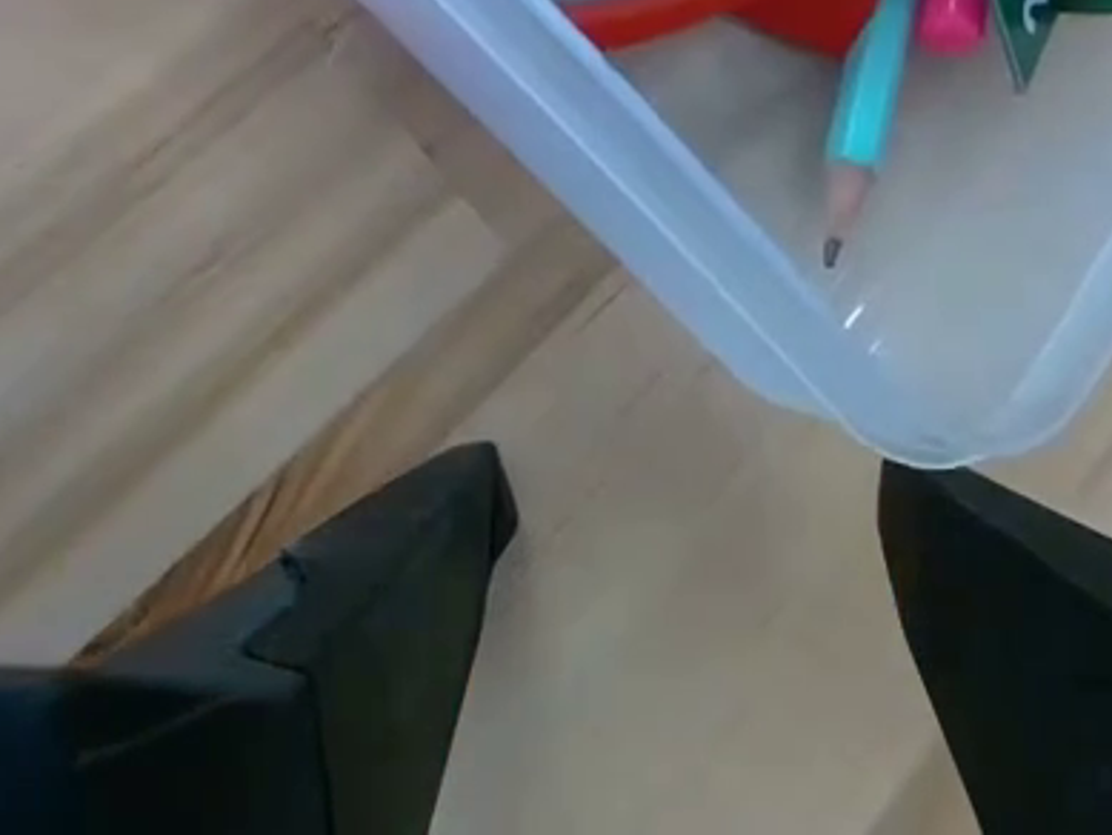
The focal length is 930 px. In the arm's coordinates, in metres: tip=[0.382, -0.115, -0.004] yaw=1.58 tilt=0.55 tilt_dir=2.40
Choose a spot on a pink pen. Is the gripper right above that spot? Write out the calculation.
Pink pen: pixel (950, 15)
Going straight down, the gripper lands at: (669, 481)
Gap right in the image: about 0.028 m
Gap up in the image: about 0.056 m
Image right, in the arm's axes = (cos(yaw), sin(yaw)) = (cos(1.58), sin(1.58)) = (-0.009, 1.000)
Image up, in the arm's axes = (-sin(yaw), cos(yaw)) = (-1.000, -0.009)
Move = gap right * image right + gap up * image up = 0.028 * (-0.009, 1.000) + 0.056 * (-1.000, -0.009) = (-0.056, 0.027) m
Target = tip + move = (0.382, -0.115) + (-0.056, 0.027) = (0.326, -0.088) m
Length of the move = sqrt((-0.056)^2 + 0.027^2) = 0.062 m
Lined up (within 0.02 m)? 0.062 >= 0.02, so no
